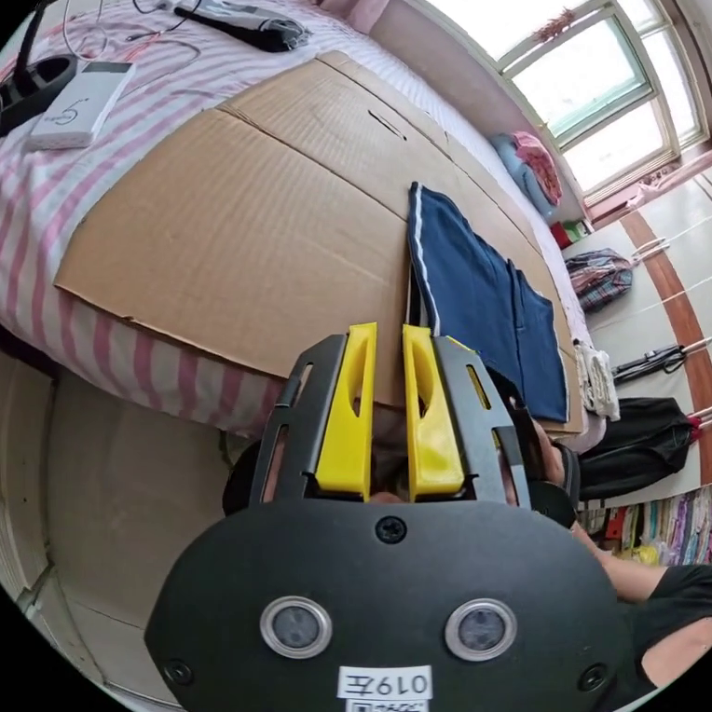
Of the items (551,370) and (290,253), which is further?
(551,370)

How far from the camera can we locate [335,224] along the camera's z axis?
0.386m

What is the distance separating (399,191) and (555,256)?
211.0 cm

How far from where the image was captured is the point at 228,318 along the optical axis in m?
0.264

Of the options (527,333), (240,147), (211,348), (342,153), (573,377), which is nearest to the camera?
(211,348)

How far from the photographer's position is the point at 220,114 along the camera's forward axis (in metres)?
0.302

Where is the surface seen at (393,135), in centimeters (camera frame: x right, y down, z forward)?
(10.6, -69.9, 64.3)

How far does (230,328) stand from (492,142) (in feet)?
10.759

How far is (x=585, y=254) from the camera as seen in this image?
234.9 centimetres

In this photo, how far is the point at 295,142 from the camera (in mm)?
389

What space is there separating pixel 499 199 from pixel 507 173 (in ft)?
4.072

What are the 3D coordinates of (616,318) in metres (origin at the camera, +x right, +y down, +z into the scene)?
(3.053, -0.352, 2.089)

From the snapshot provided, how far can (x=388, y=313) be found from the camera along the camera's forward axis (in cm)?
39.6

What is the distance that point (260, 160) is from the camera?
1.091 ft

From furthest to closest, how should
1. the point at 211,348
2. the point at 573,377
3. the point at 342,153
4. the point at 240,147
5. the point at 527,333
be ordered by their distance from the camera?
the point at 573,377 > the point at 527,333 > the point at 342,153 > the point at 240,147 > the point at 211,348

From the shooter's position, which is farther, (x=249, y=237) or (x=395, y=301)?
(x=395, y=301)

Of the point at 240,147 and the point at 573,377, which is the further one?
the point at 573,377

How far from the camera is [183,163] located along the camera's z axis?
257mm

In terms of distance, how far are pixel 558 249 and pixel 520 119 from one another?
5.043ft

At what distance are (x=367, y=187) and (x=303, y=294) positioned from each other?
31.6cm

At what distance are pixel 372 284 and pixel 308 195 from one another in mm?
182

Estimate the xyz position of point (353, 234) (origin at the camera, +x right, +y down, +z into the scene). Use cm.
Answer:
(-0.6, -20.0, 40.4)

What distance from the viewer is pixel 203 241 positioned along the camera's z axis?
10.34 inches
